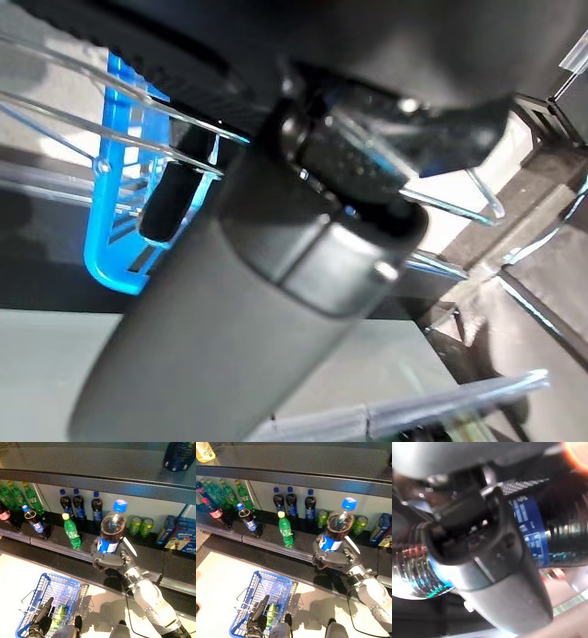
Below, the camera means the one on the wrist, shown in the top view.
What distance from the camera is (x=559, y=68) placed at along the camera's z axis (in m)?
0.612
